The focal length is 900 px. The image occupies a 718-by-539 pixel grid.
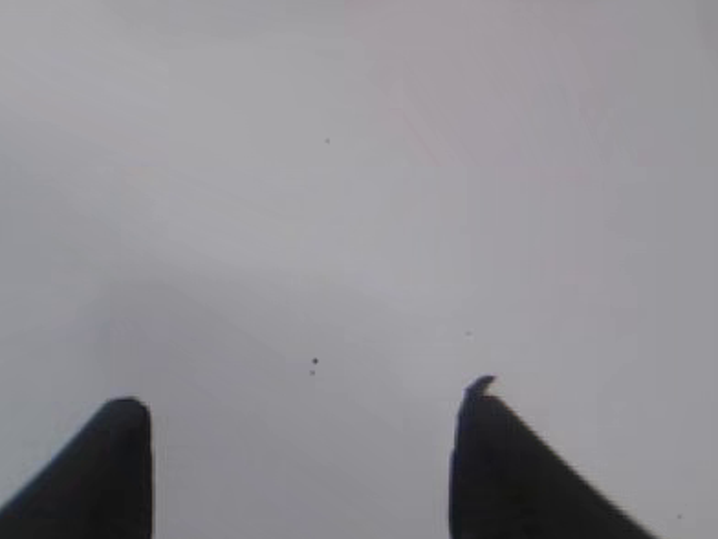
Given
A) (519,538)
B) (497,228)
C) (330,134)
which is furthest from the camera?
(497,228)

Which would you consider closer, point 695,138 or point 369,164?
point 369,164

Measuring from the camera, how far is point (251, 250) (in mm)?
265

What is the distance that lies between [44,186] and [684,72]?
0.20 metres

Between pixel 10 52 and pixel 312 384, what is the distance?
130 millimetres

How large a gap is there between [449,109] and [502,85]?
19 mm

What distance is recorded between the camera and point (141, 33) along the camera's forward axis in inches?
9.69

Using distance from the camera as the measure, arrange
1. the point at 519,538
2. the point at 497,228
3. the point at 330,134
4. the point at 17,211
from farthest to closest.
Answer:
the point at 497,228 → the point at 330,134 → the point at 17,211 → the point at 519,538

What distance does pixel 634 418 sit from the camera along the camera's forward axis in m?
0.31

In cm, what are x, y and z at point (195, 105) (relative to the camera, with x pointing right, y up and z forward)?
(-4.7, 4.7, 25.4)

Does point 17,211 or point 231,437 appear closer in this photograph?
point 17,211

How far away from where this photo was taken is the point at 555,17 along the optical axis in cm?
28.5

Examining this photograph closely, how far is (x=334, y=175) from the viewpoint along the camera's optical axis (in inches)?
10.61

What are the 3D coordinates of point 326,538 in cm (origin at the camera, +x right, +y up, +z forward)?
(-1.0, -8.3, 28.4)

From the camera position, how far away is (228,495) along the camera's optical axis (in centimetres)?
27.2

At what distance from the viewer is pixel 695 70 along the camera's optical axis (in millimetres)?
303

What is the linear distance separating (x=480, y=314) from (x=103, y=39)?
142mm

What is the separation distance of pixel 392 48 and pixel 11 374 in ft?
0.48

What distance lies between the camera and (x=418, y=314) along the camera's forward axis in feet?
0.93

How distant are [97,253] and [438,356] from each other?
11.0 centimetres

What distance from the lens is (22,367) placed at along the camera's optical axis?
9.79 inches

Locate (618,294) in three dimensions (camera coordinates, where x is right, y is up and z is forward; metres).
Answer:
(0.084, -0.008, 0.305)

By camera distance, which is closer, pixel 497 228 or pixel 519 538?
pixel 519 538
